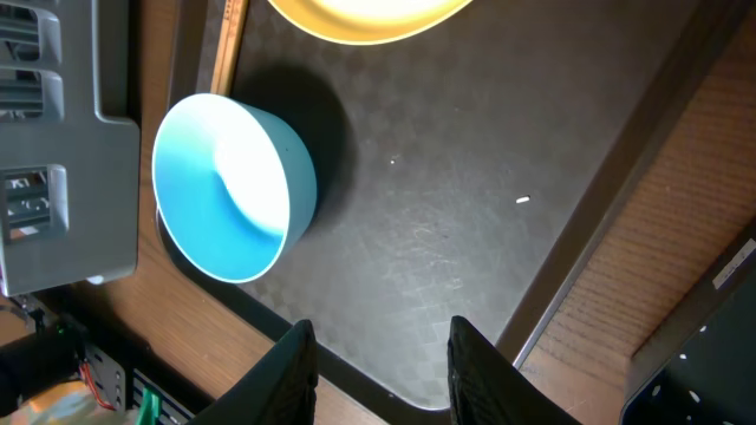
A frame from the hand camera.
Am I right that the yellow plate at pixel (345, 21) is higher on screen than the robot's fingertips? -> yes
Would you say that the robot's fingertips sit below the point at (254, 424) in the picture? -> no
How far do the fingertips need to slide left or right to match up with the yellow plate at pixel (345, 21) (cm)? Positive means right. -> -2
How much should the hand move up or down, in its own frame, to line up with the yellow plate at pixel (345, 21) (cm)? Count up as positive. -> 8
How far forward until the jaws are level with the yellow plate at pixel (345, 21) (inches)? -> 7
